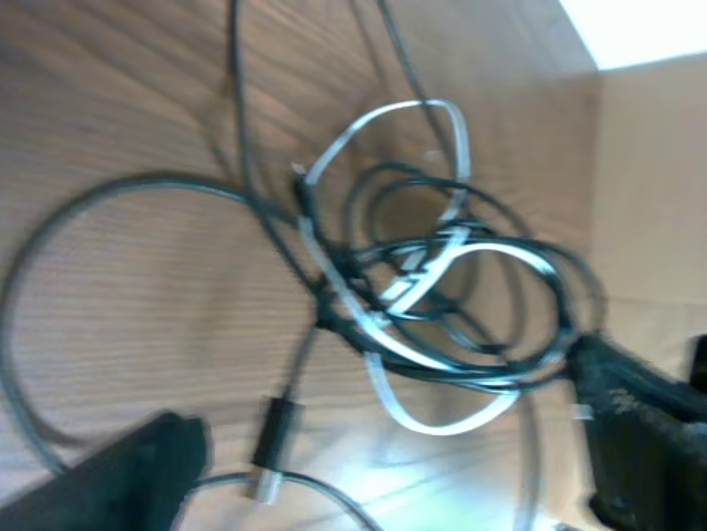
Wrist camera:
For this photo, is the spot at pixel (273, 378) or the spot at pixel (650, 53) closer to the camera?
the spot at pixel (273, 378)
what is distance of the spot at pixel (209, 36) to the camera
about 26.0 cm
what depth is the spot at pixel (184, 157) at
about 25.4 cm
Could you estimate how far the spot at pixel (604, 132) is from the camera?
about 81.7 cm
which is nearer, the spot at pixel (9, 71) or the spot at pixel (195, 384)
the spot at pixel (9, 71)
